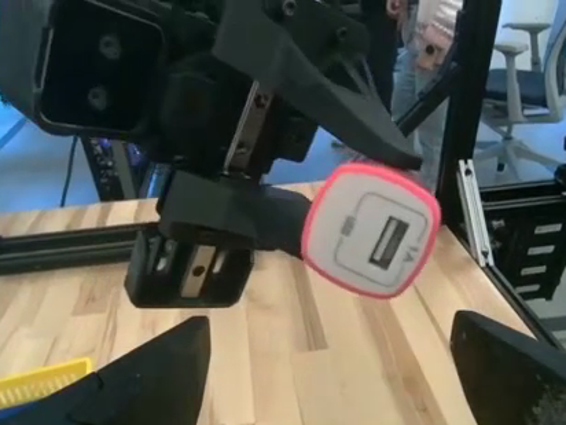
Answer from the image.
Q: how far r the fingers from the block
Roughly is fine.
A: 3 cm.
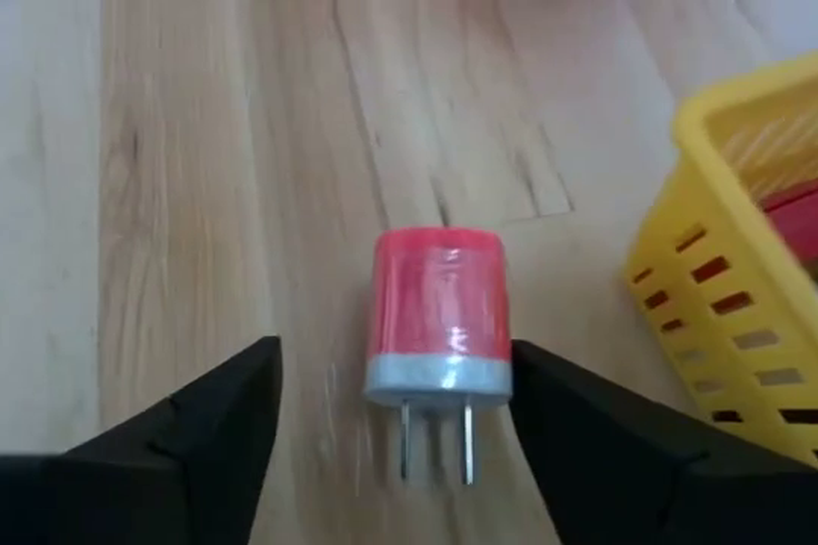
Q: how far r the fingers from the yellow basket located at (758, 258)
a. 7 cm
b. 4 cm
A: a. 7 cm
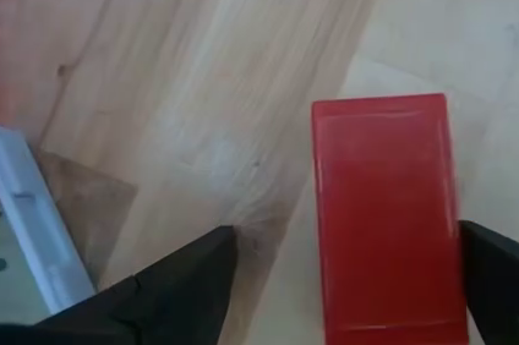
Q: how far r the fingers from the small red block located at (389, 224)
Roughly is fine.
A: 2 cm.
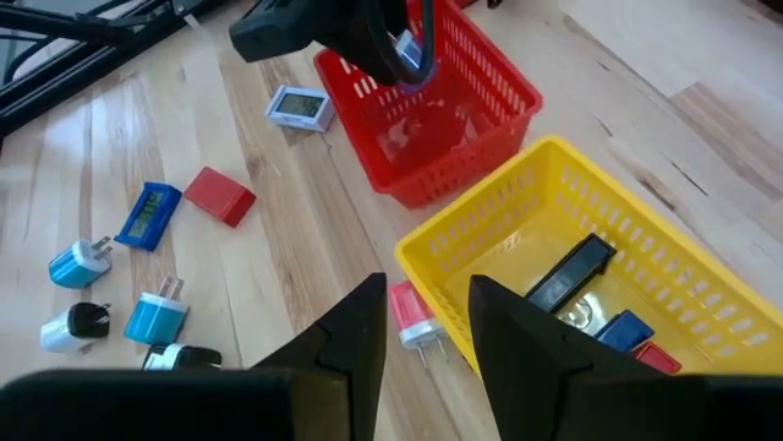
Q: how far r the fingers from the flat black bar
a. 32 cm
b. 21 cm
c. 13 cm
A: c. 13 cm
